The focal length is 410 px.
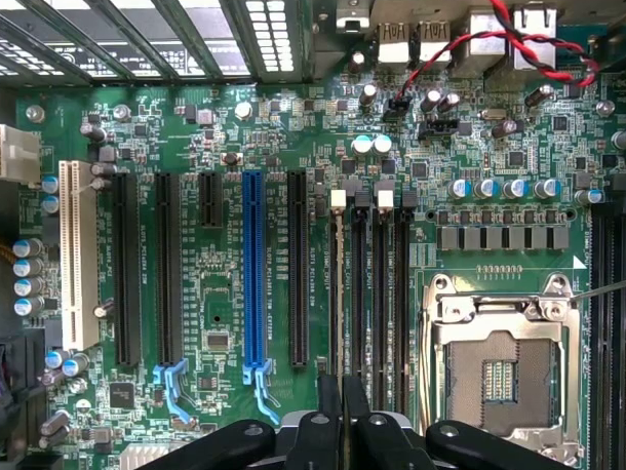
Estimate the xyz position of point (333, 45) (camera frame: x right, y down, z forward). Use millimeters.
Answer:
(9, -88, 187)

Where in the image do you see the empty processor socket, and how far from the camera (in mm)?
[500, 370], 193 mm

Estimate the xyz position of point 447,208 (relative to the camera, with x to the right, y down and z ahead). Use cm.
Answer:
(6.5, -1.3, 19.4)

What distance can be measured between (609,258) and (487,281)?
0.192ft

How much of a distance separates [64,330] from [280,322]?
99mm

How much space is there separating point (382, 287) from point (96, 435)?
0.518ft

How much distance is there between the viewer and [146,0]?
0.648 ft

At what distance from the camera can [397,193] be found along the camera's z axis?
0.194 metres

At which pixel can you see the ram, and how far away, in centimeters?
(337, 292), 19.4 centimeters

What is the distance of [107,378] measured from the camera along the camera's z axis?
0.196 meters

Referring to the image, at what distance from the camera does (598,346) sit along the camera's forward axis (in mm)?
193

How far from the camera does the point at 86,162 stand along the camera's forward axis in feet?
0.600

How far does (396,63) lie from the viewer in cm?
17.7

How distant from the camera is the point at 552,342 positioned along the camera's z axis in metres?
0.192

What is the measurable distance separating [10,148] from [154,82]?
0.225ft

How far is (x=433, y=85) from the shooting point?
192mm
